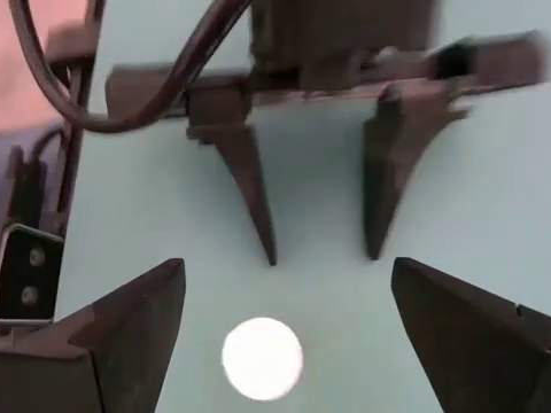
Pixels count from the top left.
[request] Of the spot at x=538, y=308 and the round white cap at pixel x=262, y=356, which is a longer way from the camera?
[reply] spot at x=538, y=308
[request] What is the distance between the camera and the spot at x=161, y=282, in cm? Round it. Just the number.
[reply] 8
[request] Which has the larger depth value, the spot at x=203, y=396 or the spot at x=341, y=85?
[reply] spot at x=203, y=396
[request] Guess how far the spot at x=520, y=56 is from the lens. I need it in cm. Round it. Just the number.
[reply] 15
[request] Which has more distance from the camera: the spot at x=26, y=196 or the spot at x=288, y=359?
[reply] spot at x=26, y=196
